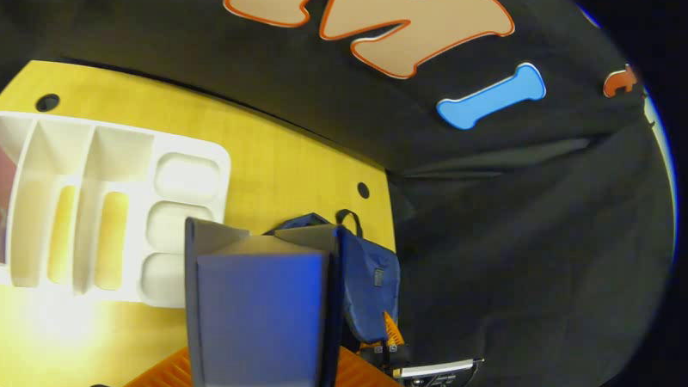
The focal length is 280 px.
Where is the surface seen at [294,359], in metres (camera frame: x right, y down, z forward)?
(-0.009, 0.045, 0.055)

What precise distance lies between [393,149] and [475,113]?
0.278 meters

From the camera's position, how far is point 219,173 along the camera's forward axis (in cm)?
31.2

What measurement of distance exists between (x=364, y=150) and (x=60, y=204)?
74.1 cm

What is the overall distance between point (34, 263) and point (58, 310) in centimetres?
9.4

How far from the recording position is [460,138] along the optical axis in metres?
0.685

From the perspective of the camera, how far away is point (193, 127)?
491 mm

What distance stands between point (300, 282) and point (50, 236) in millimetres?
461

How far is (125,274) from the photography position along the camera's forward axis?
1.030 feet

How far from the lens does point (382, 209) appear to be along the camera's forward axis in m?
0.862

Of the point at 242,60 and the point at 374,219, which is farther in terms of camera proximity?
the point at 374,219

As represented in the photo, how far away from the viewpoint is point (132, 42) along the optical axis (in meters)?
0.296

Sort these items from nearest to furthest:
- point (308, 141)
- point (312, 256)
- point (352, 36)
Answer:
1. point (312, 256)
2. point (352, 36)
3. point (308, 141)

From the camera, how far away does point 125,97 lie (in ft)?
1.292

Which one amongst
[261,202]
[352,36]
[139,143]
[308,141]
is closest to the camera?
[139,143]

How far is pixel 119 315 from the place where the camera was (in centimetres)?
28.1

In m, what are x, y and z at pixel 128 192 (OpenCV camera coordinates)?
(-0.358, -0.012, 0.361)

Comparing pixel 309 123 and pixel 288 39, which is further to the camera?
pixel 309 123

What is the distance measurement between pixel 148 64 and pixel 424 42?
1.590ft

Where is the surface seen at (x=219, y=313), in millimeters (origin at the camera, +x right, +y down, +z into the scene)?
(-27, 31, 51)

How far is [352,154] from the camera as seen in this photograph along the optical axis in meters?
0.825

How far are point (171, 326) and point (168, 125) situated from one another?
43.7cm
